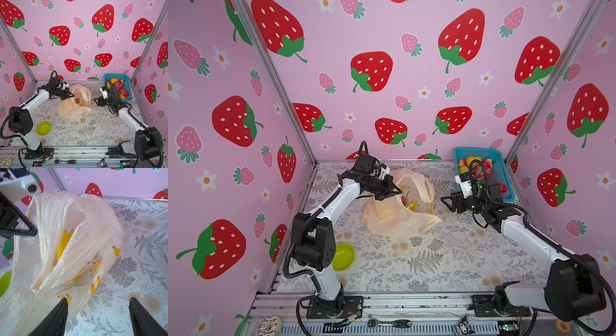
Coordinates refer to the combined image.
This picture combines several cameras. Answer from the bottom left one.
Taking 4.3 cm as the threshold, is pixel [49, 324] beyond it from the camera? Return a boolean. True
Taking 3.4 cm as the threshold, is pixel [133, 328] beyond it from the camera? Return a boolean. True
Taking 4 cm as the threshold, is pixel [150, 324] beyond it from the camera? Return a boolean. True
Taking 9 cm as the threshold, is pixel [166, 299] beyond it from the camera? Return a boolean. True
Taking 30 cm as the threshold, is pixel [19, 264] beyond it from the camera? Return a boolean. False
Taking 9.6 cm as the threshold, is pixel [124, 324] beyond it from the camera? Return a boolean. True
need distance pixel [133, 328] to pixel [124, 324]
(Unit: cm) Roughly is fine. Leave out the unit. 18
Give me the depth of pixel [56, 189]. (Unit: cm) Roughly is fine. Leave out the unit. 75
